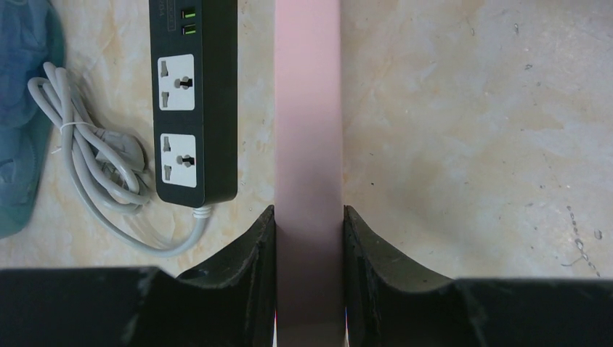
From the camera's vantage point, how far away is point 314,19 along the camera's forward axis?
126mm

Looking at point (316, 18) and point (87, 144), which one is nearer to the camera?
point (316, 18)

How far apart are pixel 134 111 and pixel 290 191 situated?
0.712ft

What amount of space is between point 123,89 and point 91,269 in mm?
294

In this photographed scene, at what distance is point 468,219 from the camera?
0.508ft

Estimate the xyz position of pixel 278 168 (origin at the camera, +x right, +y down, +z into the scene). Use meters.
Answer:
(-0.011, -0.002, 0.123)

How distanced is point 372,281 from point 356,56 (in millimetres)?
131

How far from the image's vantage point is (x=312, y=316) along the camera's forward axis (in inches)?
4.75

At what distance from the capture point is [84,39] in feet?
0.979

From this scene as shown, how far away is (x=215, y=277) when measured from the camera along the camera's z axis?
69 millimetres

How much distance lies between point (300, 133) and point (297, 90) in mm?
17

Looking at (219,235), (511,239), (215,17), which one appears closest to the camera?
(511,239)

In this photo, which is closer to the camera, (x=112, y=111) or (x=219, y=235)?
(x=219, y=235)

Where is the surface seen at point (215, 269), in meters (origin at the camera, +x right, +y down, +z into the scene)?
(-0.022, 0.023, 0.076)

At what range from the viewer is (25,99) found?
0.310m

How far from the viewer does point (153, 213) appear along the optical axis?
0.913 feet

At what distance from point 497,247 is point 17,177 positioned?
0.463 meters

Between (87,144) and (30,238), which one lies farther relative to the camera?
(30,238)

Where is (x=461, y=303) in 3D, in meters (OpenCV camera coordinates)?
(0.021, 0.017, 0.041)

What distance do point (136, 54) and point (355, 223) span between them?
0.248 m

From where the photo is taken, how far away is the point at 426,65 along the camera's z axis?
156 millimetres

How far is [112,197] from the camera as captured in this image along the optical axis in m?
0.252

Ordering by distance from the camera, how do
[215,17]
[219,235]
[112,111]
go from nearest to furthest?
[215,17] < [219,235] < [112,111]
